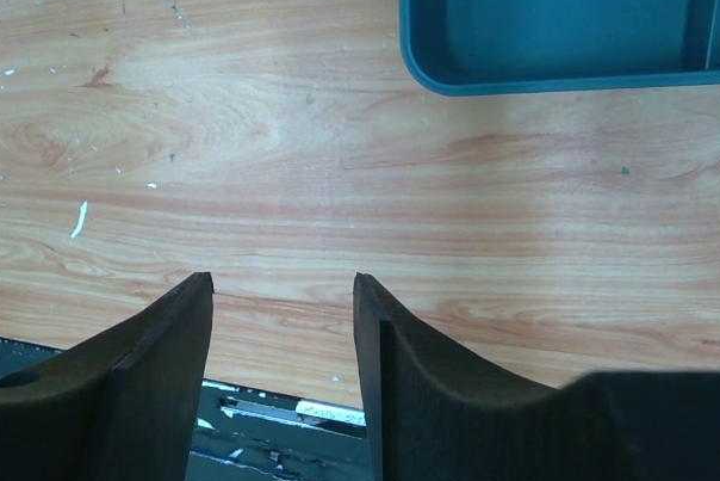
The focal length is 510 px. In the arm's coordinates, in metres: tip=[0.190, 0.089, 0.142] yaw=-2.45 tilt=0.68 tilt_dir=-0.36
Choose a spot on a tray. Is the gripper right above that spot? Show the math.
Tray: at (542, 10)
Going straight down, the gripper lands at: (384, 187)
Offset right in the image ≈ 0.064 m
Offset up in the image ≈ 0.083 m
Image right, in the arm's axes = (cos(yaw), sin(yaw)) = (cos(-2.45), sin(-2.45)) = (-0.770, -0.638)
Image up, in the arm's axes = (-sin(yaw), cos(yaw)) = (0.638, -0.770)
Move = offset right · image right + offset up · image up = 0.064 · (-0.770, -0.638) + 0.083 · (0.638, -0.770) = (0.004, -0.105) m
Goal = tip + move = (0.190, 0.089) + (0.004, -0.105) = (0.194, -0.016) m
Length of the move = √(0.004² + (-0.105)²) = 0.105 m
Lined up (within 0.02 m)? 0.105 ≥ 0.02, so no
